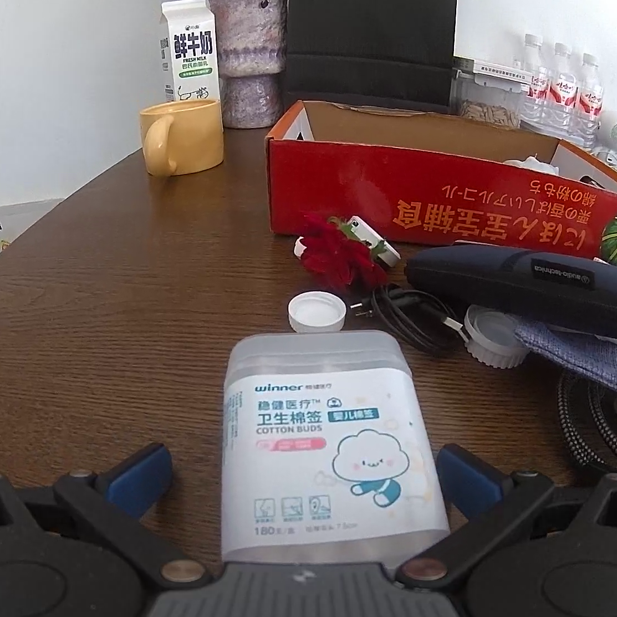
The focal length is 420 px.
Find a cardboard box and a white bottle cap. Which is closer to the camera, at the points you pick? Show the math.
Cardboard box: pixel (429, 179), depth ≈ 24.9 cm
White bottle cap: pixel (315, 311), depth ≈ 21.4 cm
Compare the depths: 21.4 < 24.9
Answer: white bottle cap
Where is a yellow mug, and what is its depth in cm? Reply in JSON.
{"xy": [183, 139], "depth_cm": 39.2}
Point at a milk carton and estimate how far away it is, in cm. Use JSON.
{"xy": [189, 54], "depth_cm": 47.7}
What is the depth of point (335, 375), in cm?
13.1
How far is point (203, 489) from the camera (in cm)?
14.7
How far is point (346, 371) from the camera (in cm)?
13.2
